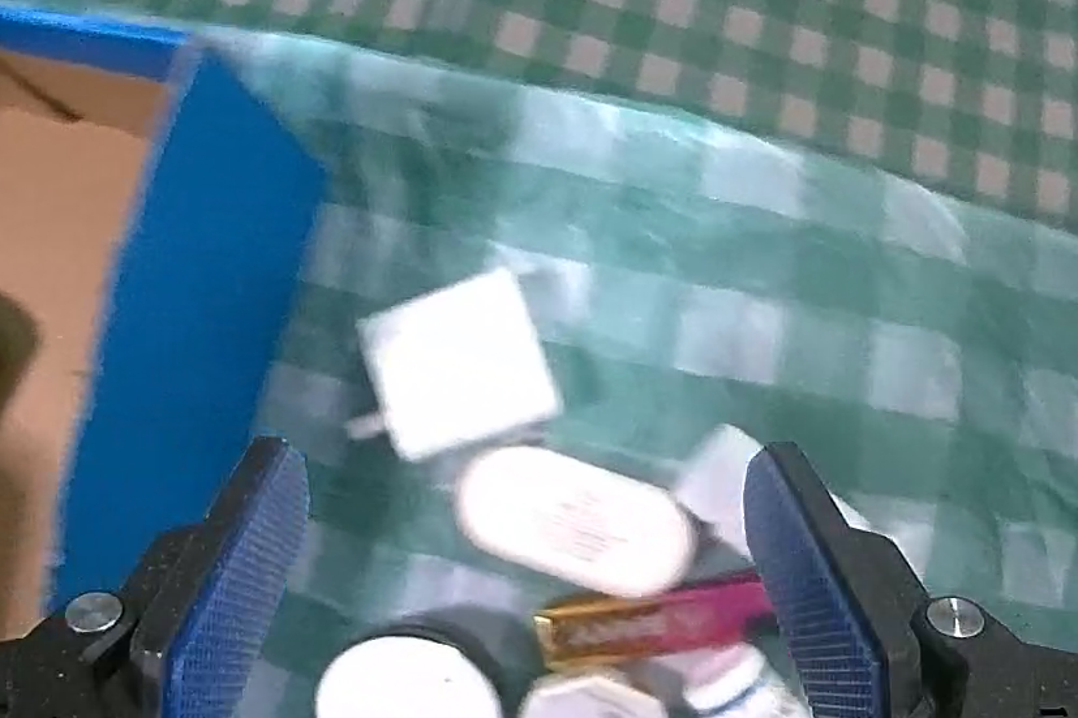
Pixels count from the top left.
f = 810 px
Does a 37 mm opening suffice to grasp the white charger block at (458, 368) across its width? no
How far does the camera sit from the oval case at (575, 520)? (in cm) 23.0 cm
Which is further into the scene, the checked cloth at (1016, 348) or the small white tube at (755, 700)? the checked cloth
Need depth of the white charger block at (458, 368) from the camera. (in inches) 9.5 in
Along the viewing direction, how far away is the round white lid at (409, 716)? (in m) 0.218 m
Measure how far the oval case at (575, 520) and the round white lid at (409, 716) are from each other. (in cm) 8.2 cm
